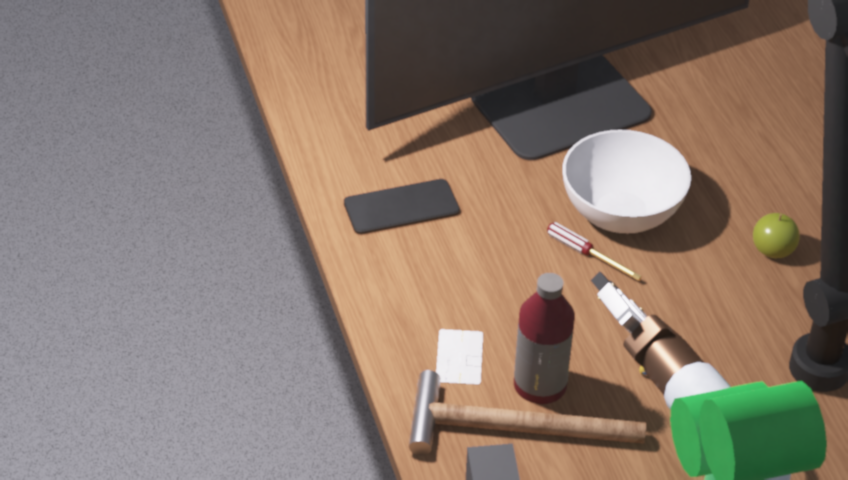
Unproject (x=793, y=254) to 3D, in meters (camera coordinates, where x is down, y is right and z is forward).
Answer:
(0.019, 0.485, 2.355)

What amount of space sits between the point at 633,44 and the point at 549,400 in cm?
62.1

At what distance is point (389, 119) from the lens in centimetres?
240.3

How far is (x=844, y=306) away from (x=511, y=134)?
594 millimetres

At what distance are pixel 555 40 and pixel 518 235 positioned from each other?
28.6 cm

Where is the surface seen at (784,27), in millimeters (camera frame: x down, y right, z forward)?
(-320, 542, 2699)

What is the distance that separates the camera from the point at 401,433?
2.13 meters

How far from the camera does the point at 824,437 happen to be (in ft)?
4.90

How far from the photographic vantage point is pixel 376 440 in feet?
9.75

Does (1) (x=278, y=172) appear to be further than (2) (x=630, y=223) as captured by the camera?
Yes

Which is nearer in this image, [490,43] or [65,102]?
[490,43]

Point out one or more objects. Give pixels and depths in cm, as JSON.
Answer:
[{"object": "bowl", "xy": [625, 180], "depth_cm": 243.5}, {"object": "card", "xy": [459, 356], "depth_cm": 221.5}]

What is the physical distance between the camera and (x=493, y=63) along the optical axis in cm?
242.7

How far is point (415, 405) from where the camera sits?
83.99 inches

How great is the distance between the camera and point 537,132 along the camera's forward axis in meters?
2.50

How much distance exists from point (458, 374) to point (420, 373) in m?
0.05

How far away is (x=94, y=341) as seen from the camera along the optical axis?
10.225ft

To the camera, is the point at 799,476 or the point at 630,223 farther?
the point at 630,223
